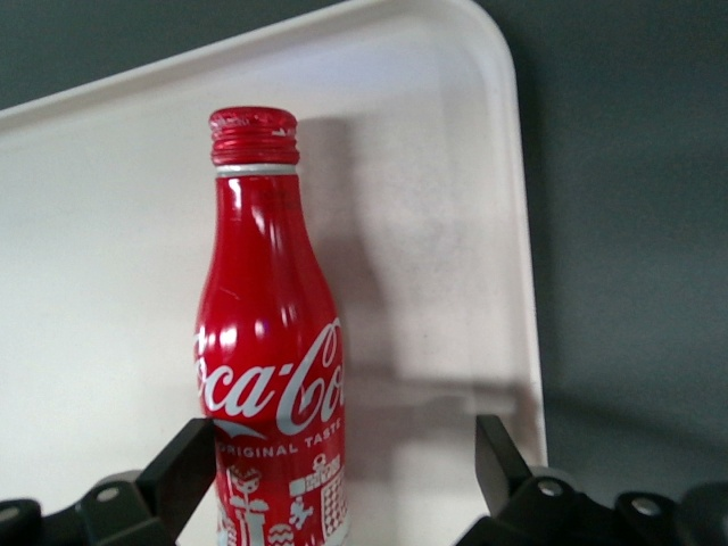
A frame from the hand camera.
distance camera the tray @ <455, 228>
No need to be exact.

approximately 6 inches

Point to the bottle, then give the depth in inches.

<269, 364>, 5 inches

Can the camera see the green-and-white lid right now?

no

